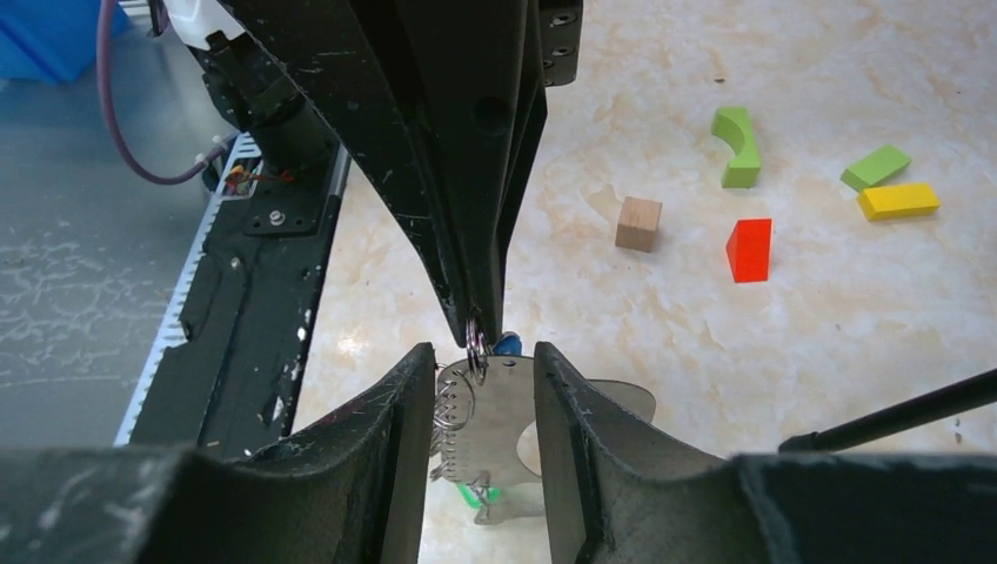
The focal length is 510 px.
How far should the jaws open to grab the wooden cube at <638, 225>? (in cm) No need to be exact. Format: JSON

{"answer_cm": 3}

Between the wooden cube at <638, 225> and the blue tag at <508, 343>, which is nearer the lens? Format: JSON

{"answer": "blue tag"}

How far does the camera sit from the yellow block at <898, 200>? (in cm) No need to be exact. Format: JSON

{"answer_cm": 40}

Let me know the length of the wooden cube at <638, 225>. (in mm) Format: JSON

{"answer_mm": 41}

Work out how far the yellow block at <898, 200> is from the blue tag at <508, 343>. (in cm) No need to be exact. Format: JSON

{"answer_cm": 41}

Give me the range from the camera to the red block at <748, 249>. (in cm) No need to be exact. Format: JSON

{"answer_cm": 39}

